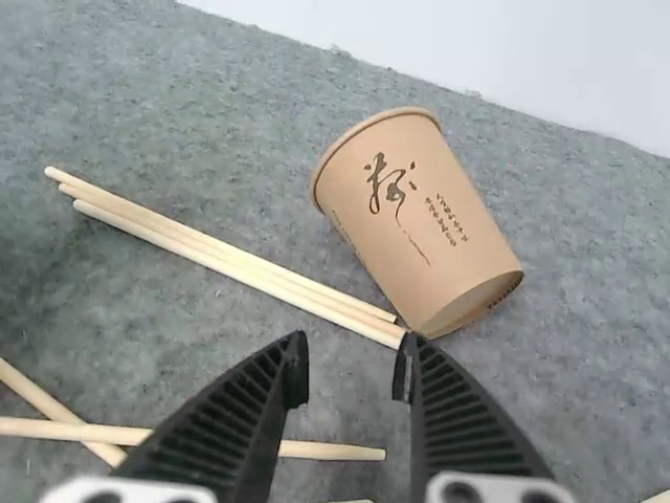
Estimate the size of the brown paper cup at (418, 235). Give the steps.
Real size ≈ 10.2 cm
Edges: (355, 126), (468, 322)
Apparent size = sqrt((468 - 355)^2 + (322 - 126)^2) = 226 px
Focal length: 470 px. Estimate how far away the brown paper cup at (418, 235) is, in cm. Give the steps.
Distance = focal length * real size / apparent size = 470 * 10.2 / 226 = 21.2 cm
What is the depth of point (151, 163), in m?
0.266
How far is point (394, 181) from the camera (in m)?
0.196
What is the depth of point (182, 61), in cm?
34.8
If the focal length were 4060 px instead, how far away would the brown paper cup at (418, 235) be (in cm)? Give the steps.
Distance = focal length * real size / apparent size = 4060 * 10.2 / 226 = 183.2 cm
